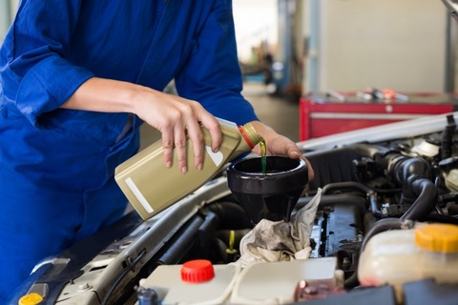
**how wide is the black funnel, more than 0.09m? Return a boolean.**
true

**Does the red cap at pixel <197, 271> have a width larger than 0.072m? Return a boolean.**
false

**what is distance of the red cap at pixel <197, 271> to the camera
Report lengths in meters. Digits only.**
1.28

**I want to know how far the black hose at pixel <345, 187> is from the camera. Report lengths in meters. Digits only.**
1.90

